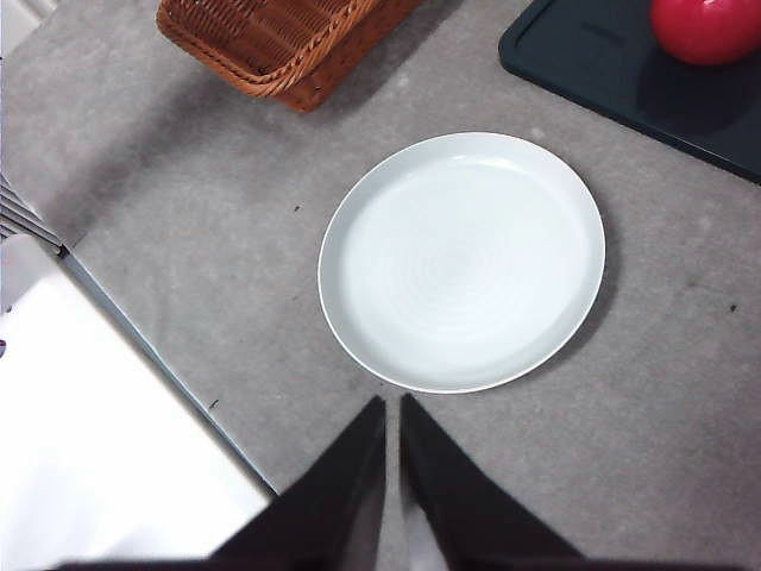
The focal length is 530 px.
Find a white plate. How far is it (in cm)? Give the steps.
Location: (464, 250)
Endpoints: (320, 262), (603, 262)
Size in the image = 603 − 320 = 283 px
Actual size ≈ 18.4 cm
Depth = focal length × actual size ÷ size in the image = 530 × 18.4 ÷ 283 = 34.5 cm
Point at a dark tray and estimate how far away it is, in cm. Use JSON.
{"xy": [590, 50], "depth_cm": 39.3}
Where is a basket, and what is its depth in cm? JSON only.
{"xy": [250, 41], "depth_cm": 50.9}
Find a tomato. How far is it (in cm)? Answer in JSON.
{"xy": [704, 32], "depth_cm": 32.2}
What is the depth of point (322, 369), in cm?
36.0
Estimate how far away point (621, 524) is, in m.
0.276
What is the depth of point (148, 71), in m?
0.548
